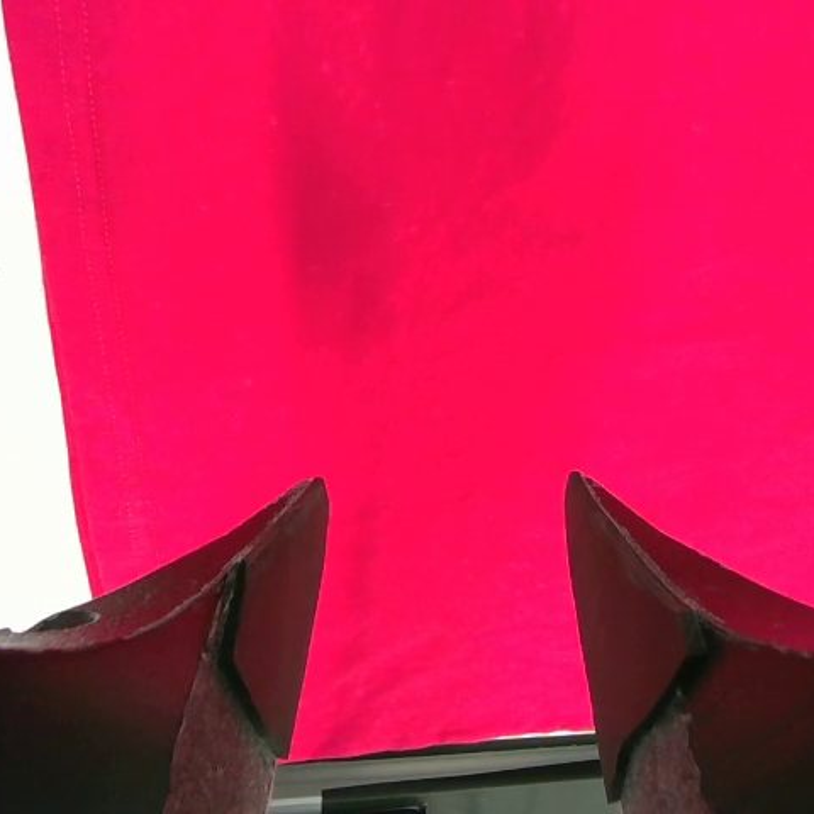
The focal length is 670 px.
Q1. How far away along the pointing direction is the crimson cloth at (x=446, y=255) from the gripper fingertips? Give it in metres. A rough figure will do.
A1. around 0.11 metres

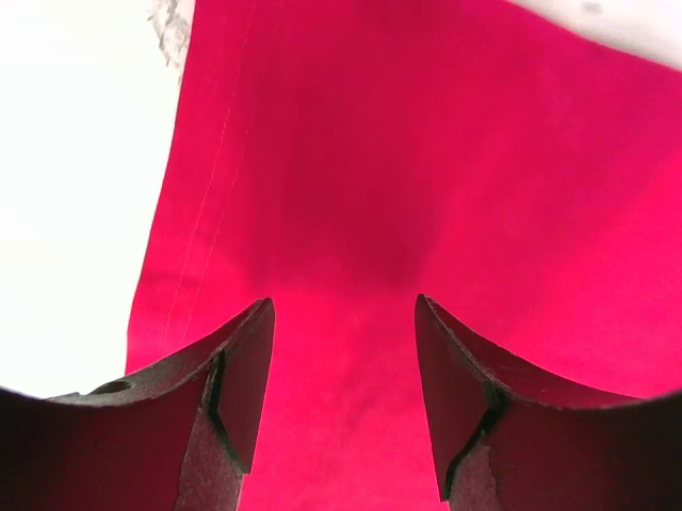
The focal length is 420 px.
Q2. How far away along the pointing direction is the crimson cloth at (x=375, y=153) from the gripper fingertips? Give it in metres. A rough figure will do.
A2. around 0.03 metres

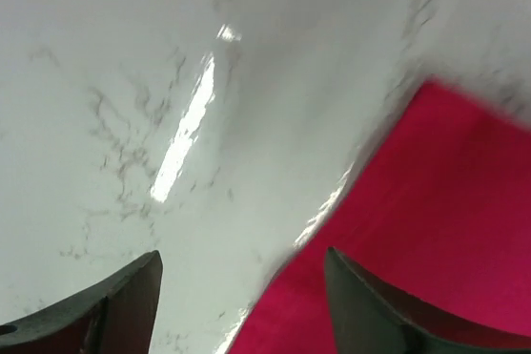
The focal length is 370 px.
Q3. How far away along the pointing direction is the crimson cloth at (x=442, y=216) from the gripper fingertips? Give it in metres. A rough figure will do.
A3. around 0.05 metres

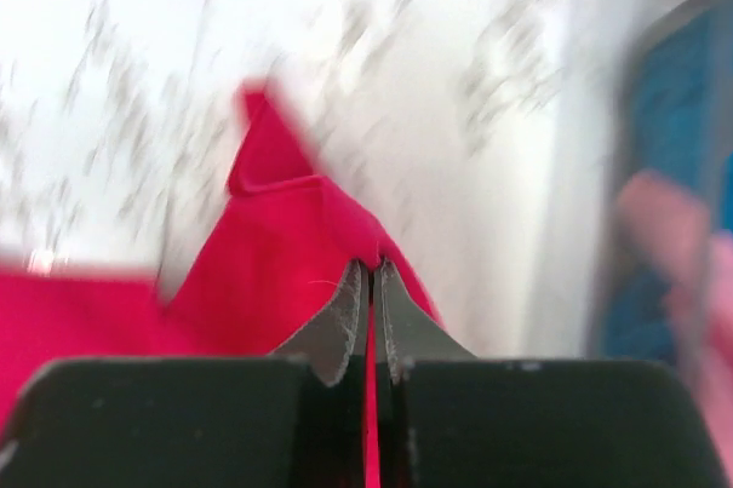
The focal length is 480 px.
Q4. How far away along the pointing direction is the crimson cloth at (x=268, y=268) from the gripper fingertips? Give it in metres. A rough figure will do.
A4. around 0.04 metres

